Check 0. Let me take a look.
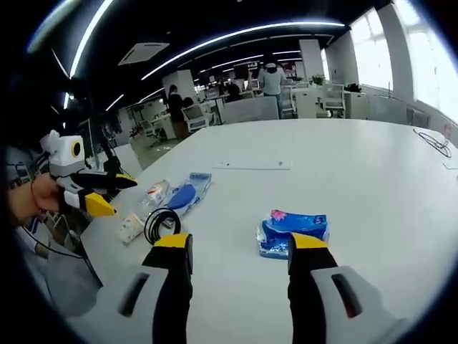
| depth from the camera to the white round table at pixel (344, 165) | 41.0 cm. |
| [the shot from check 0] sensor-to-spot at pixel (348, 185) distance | 33.1 cm. |
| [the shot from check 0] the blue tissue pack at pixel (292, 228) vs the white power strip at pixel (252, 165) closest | The blue tissue pack. |
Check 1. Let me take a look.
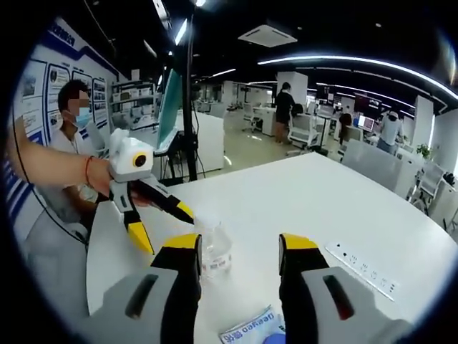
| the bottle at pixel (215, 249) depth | 17.2 cm. |
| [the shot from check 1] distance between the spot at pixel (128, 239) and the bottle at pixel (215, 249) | 28.0 cm. |
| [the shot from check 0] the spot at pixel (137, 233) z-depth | 32.5 cm. |
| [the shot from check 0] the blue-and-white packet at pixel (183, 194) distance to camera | 45.3 cm. |
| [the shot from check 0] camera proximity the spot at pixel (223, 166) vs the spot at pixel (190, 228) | The spot at pixel (190, 228). |
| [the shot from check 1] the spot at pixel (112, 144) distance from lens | 17.0 cm. |
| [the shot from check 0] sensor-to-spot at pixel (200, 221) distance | 35.9 cm. |
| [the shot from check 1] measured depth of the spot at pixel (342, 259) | 24.0 cm. |
